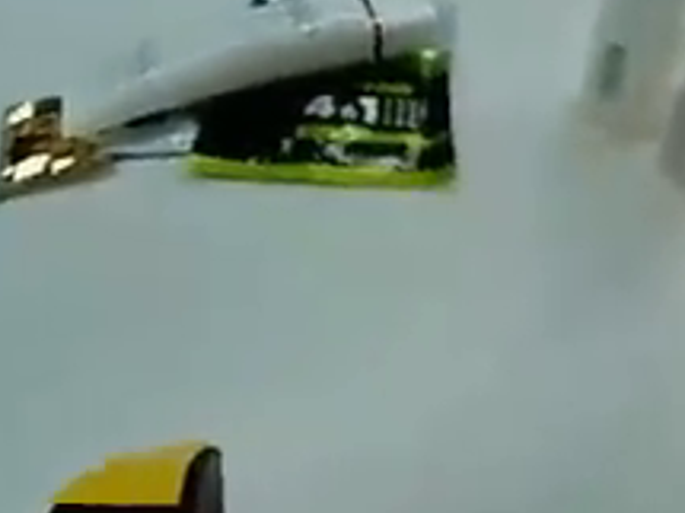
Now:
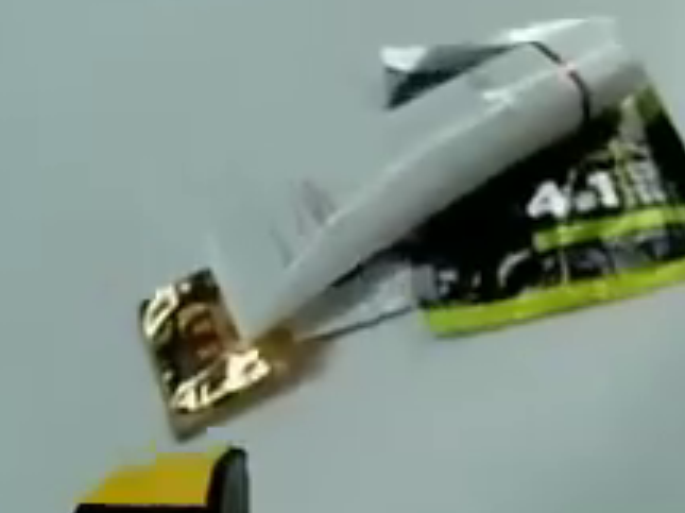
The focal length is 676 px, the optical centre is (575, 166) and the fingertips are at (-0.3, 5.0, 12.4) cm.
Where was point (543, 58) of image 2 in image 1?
[357, 3]
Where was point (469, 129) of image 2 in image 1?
[273, 38]
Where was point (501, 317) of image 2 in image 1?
[244, 173]
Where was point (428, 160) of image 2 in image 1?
[233, 52]
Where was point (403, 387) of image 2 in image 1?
[157, 203]
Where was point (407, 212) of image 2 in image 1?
[202, 85]
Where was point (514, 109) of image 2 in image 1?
[316, 33]
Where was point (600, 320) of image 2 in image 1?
[316, 196]
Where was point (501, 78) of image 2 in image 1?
[317, 10]
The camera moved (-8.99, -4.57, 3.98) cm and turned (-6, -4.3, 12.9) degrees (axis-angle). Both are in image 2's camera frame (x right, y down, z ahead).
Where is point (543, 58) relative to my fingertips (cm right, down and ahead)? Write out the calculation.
Same point in image 1: (357, 3)
Lens distortion: too large to triangulate
Depth by eye ≈ 27.0 cm
Right of the camera = (x - centre x) · depth / focal length = (543 - 575) · 27.0 / 676 = -1.3 cm
Down from the camera = (y - centre y) · depth / focal length = (58 - 166) · 27.0 / 676 = -4.3 cm
From the fingertips = (right, down, depth) - fingertips = (-1.3, -4.3, 27.0) - (-0.3, 5.0, 12.4) = (-1.0, -9.3, 14.6) cm
Between the fingers? no
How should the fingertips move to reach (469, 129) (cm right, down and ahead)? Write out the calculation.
Same point in image 1: (273, 38)
Lens distortion: too large to triangulate
Depth by eye ≈ 24.6 cm
Right of the camera = (x - centre x) · depth / focal length = (469 - 575) · 24.6 / 676 = -3.9 cm
Down from the camera = (y - centre y) · depth / focal length = (129 - 166) · 24.6 / 676 = -1.3 cm
From the fingertips = (right, down, depth) - fingertips = (-3.9, -1.3, 24.6) - (-0.3, 5.0, 12.4) = (-3.6, -6.3, 12.2) cm
Between the fingers? no
